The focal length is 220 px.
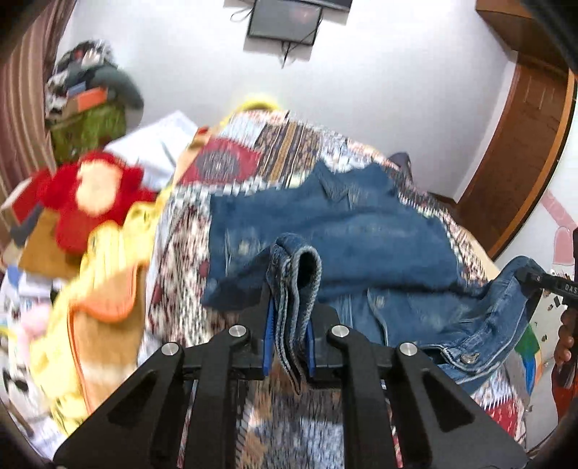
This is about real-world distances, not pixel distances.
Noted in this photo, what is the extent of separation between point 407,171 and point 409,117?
445 mm

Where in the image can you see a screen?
[285,18]

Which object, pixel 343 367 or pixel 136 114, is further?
pixel 136 114

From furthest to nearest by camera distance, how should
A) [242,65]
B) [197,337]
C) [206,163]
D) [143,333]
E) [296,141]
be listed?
[242,65]
[296,141]
[206,163]
[197,337]
[143,333]

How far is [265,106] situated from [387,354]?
1506 mm

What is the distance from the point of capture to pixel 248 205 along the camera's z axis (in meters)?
0.381

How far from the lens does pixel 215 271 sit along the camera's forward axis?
311 millimetres

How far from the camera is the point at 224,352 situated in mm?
63

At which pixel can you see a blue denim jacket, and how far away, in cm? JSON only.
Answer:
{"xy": [361, 231], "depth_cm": 35.5}

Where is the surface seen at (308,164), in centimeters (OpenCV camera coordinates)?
(5.1, -18.6, 59.1)

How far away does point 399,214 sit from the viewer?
1.301 ft

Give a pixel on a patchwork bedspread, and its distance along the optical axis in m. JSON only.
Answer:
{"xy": [282, 152], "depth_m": 0.591}

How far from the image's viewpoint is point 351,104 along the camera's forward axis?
1.324 m

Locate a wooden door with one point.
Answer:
(523,144)

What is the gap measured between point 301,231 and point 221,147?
35.7 centimetres

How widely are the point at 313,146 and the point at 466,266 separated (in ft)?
1.773

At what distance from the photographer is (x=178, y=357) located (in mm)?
58

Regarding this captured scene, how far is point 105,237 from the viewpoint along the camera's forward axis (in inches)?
10.54

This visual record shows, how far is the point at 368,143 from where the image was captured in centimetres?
155.2

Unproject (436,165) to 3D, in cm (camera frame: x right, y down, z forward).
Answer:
(138.2, -63.0, 169.3)

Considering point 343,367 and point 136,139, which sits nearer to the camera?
point 343,367
